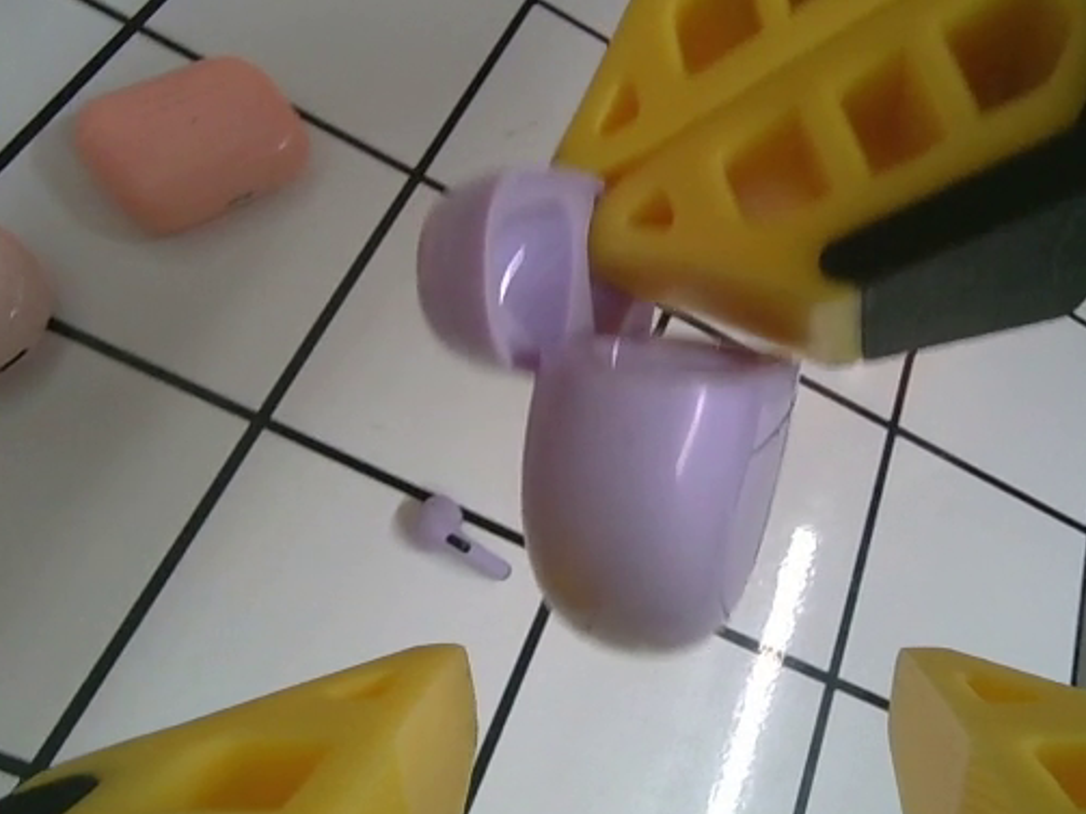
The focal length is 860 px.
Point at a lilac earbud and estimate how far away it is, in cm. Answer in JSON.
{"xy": [439, 523], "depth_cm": 25.1}
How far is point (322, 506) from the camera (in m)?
0.248
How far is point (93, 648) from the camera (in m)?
0.216
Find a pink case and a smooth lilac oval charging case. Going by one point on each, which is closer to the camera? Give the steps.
Pink case: pixel (193, 143), depth ≈ 24.9 cm
Smooth lilac oval charging case: pixel (655, 448), depth ≈ 7.0 cm
Comparison: 7.0 < 24.9
Closer to the camera: smooth lilac oval charging case
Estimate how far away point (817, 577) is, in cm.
29.9
